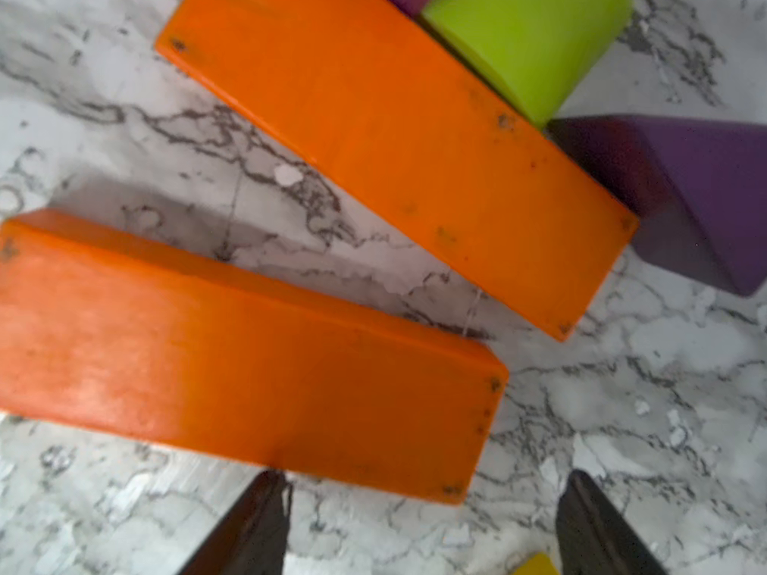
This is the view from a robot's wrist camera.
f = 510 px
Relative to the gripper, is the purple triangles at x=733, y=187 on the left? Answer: Nope.
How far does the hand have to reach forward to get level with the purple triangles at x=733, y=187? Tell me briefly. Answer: The purple triangles at x=733, y=187 is 1.9 centimeters ahead.
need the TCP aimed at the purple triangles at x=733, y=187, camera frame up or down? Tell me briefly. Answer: Go up to aim at the purple triangles at x=733, y=187.
